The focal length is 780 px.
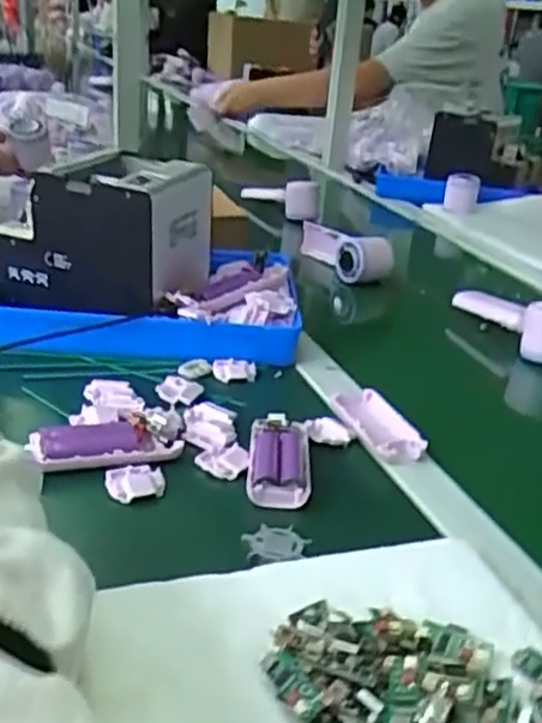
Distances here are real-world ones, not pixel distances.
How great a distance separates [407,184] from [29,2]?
1.676 m

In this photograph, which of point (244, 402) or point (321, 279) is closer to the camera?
point (244, 402)

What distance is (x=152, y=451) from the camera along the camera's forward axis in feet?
1.849

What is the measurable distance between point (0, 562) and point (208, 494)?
26.9 cm

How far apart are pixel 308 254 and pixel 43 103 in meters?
0.695

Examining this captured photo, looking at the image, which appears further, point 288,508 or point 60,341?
point 60,341

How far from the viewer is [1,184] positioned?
106.1 centimetres

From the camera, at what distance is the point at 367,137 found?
5.747 feet

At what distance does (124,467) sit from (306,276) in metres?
0.634

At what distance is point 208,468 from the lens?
0.560m

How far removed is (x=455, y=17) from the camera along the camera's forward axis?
1.967 meters

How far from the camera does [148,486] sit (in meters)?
0.526

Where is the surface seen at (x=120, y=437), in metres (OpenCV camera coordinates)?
(-0.109, 0.055, 0.559)

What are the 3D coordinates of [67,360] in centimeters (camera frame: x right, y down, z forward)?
(-18.4, 0.0, 71.1)

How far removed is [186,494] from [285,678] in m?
0.200

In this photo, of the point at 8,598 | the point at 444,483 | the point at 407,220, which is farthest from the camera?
the point at 407,220

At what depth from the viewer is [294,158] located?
1.883 m

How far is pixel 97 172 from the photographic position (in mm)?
751

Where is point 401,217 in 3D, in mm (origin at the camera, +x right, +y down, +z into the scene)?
(236, -257, 1453)

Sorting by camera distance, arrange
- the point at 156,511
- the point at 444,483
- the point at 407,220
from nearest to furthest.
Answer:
the point at 156,511 < the point at 444,483 < the point at 407,220

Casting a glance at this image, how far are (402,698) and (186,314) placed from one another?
18.05 inches

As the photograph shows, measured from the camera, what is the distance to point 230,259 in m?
0.902

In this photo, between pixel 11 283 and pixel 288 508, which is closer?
pixel 288 508
